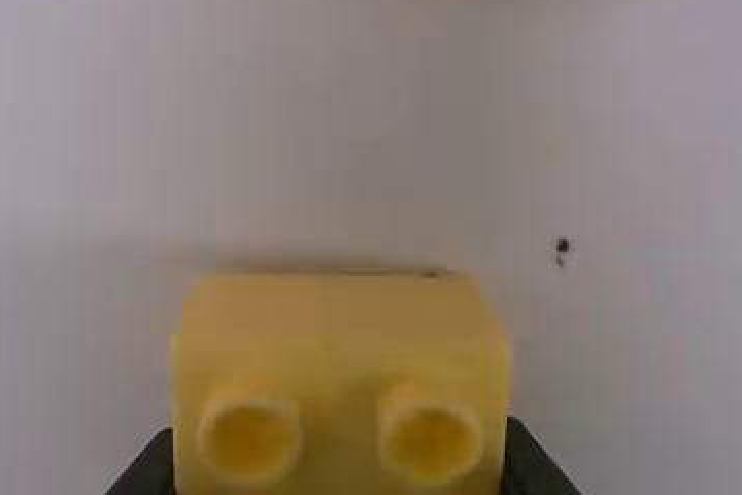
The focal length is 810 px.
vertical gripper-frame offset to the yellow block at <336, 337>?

Up by 0.026 m

